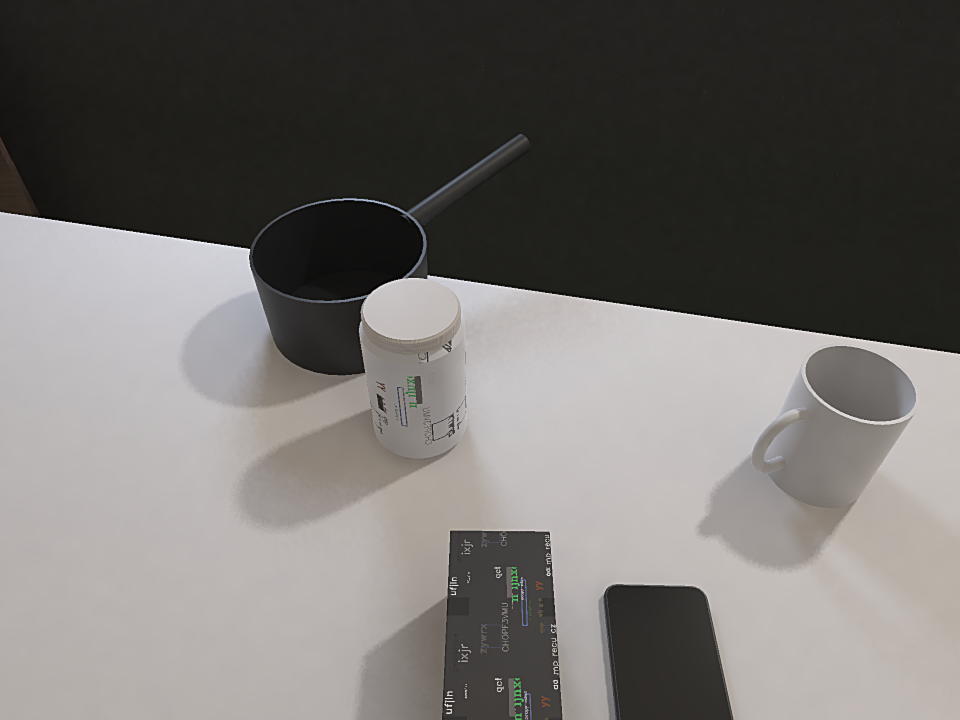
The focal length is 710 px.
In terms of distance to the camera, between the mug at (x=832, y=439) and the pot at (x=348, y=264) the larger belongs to the pot.
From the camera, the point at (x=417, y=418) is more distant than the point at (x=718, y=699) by 10.6 centimeters.
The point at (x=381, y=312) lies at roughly 54.6 centimeters from the camera.
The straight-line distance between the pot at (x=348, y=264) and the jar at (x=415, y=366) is 30.4 centimeters.
